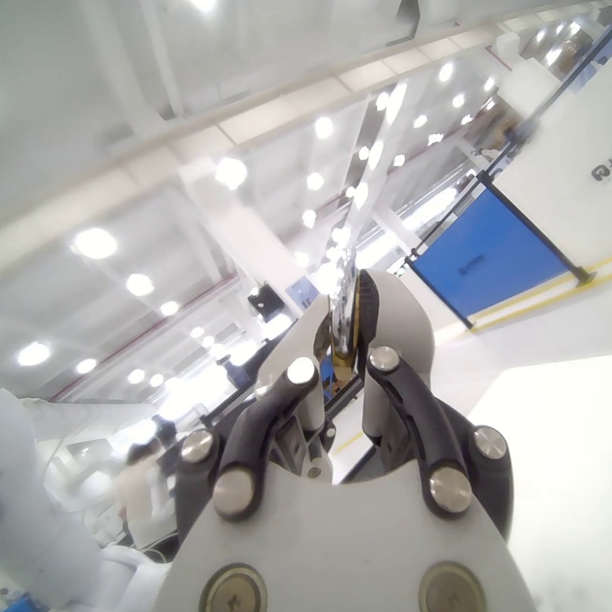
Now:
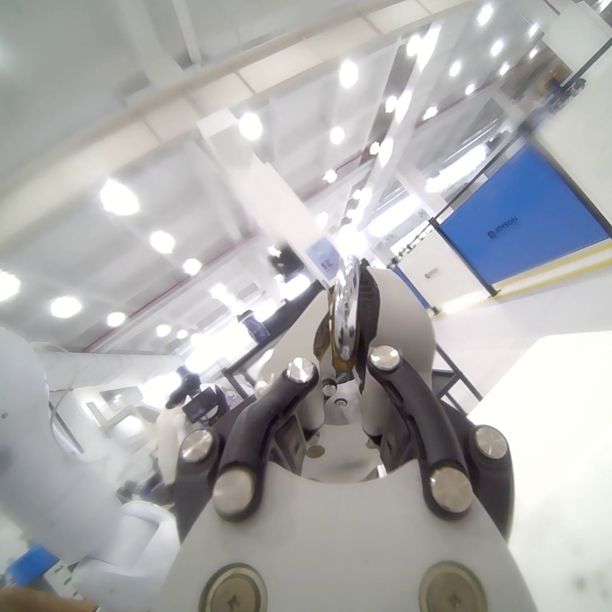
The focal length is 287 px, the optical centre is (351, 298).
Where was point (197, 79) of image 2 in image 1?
[179, 130]
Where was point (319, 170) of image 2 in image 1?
[297, 213]
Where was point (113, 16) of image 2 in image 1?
[98, 72]
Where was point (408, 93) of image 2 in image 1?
[380, 143]
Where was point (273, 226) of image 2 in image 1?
[253, 267]
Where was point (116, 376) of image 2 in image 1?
[84, 428]
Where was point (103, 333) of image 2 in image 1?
[72, 382]
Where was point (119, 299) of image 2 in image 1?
[90, 345]
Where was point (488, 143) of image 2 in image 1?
[455, 185]
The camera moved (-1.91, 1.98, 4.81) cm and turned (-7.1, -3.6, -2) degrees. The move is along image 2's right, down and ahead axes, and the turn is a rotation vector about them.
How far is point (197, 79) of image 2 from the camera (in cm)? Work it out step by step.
Same point in image 1: (179, 130)
Lens distortion: too large to triangulate
Depth ≈ 296.6 cm
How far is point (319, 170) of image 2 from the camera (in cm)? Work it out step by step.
Same point in image 1: (297, 213)
Lens distortion: small
With the camera's turn undone = (297, 213) rotated by (7.1, 3.6, 2) degrees = (317, 172)
Disparity in x = 317 - 319 = -2 px, too small to triangulate
Depth ≈ 515.3 cm
